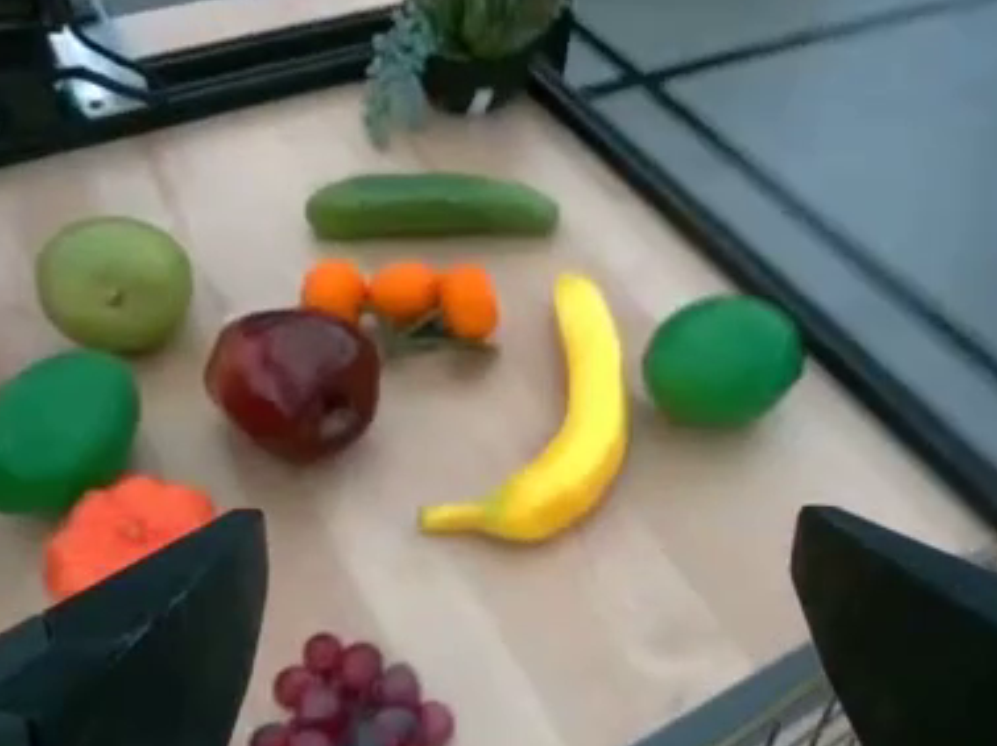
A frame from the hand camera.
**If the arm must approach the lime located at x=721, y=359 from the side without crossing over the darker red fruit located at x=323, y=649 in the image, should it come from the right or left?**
right

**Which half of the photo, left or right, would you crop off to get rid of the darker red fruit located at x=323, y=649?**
left

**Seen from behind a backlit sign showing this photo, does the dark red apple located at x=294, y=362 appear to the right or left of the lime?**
right

